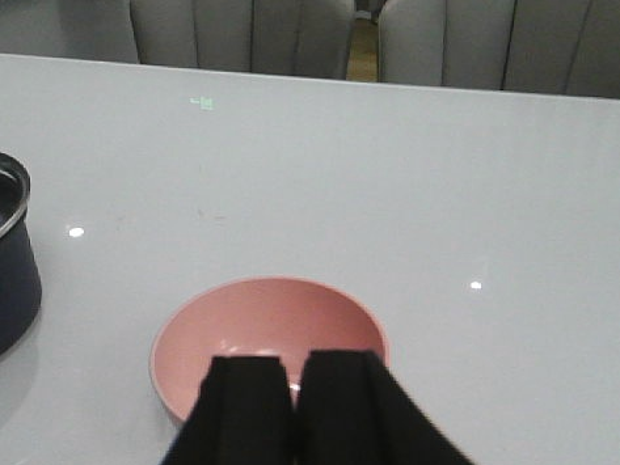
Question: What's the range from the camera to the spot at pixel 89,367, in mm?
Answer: about 433 mm

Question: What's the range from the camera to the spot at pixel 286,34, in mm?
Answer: about 1350 mm

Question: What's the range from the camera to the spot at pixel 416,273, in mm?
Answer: about 527 mm

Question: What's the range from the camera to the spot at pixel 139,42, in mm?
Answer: about 1350 mm

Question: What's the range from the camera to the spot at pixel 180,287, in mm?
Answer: about 507 mm

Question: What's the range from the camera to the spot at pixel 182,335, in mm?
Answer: about 394 mm

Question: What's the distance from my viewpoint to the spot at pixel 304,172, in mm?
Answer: about 676 mm

